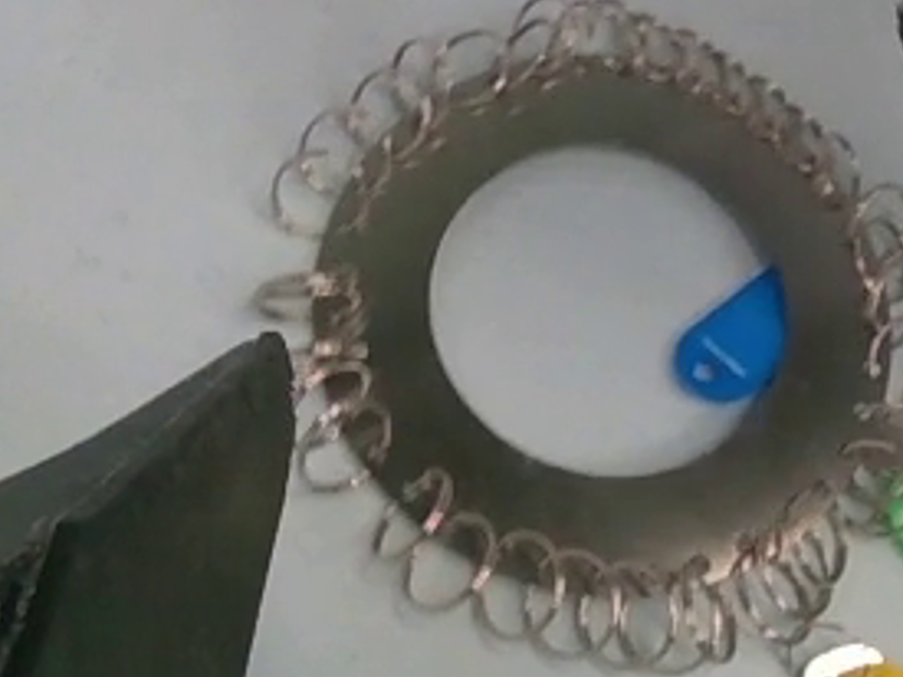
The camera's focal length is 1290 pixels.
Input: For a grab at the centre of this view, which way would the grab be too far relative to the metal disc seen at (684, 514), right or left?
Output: left
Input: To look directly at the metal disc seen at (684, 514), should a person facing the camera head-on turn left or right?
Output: left
